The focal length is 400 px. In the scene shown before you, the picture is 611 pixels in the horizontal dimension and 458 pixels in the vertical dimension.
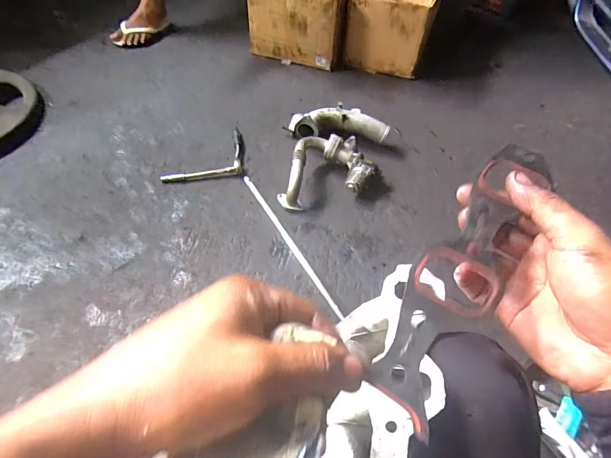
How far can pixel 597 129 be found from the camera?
4.661 ft

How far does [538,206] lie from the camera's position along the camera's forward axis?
26.6cm

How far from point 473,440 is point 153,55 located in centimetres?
164.4

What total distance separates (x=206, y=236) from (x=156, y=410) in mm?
864

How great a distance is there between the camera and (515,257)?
315 millimetres

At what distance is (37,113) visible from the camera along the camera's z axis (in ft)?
4.127

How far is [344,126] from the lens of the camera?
119.5 centimetres

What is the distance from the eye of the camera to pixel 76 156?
3.839 feet

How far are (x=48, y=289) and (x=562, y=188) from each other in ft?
4.861

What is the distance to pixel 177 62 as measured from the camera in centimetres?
153.5

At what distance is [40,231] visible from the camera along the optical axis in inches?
39.34

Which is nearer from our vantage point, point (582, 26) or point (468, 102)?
point (582, 26)

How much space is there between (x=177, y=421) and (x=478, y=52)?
174.8 cm

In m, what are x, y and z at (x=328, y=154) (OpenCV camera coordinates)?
(0.065, -0.209, 1.124)

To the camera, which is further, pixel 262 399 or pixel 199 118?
pixel 199 118

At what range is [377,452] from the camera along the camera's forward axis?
0.929 feet

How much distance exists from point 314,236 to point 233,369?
0.845 meters

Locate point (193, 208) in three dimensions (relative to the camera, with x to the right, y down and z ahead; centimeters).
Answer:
(-29.7, -5.4, 106.9)

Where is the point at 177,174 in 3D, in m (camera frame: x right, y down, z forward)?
(-0.359, -0.152, 1.129)

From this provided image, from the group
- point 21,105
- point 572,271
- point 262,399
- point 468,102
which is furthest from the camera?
point 468,102

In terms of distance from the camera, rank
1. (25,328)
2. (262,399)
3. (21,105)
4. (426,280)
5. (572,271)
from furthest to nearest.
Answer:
(21,105) > (25,328) > (426,280) > (572,271) > (262,399)

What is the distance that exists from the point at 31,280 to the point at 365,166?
0.858 m

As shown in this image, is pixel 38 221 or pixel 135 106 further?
pixel 135 106
